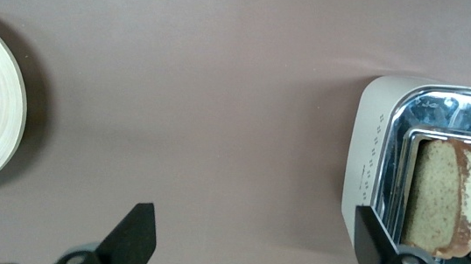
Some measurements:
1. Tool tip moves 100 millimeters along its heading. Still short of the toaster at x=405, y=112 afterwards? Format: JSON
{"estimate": true}
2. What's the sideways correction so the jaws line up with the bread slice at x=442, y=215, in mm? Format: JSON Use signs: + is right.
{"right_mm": 164}
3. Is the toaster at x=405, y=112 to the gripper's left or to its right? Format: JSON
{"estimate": "right"}
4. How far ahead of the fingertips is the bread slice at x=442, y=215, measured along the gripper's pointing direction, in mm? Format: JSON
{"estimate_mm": 144}
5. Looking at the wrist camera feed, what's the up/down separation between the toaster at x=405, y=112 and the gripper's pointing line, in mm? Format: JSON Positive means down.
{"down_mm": -16}
